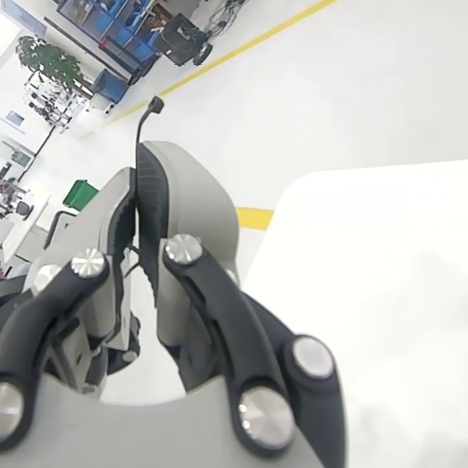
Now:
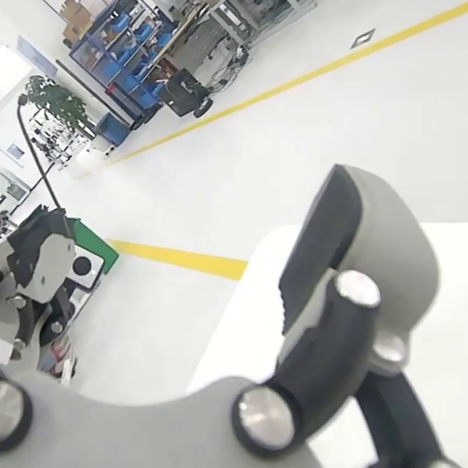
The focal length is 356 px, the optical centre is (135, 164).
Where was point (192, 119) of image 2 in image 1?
[192, 67]
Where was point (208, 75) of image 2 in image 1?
[206, 18]
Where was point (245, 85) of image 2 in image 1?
[245, 26]
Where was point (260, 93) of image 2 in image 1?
[262, 32]
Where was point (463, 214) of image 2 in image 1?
out of view
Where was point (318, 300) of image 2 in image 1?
moved
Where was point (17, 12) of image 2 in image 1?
out of view
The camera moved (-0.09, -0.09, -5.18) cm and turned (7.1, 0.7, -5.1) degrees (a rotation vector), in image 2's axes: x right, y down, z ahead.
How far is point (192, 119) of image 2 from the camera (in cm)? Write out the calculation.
In image 1: (192, 67)
Lens distortion: small
Corrected for the turn = (192, 67) rotated by (-7.1, -0.7, 5.1) degrees = (192, 118)
Shift in y = 118 - 119 = -1 px, too small to triangulate
Depth by eye ~ 391.3 cm
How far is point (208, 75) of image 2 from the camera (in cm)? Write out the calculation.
In image 1: (206, 18)
Lens distortion: small
Corrected for the turn = (206, 18) rotated by (-7.1, -0.7, 5.1) degrees = (209, 74)
Shift in x = 209 - 208 = 1 px, too small to triangulate
Depth by eye ~ 440.3 cm
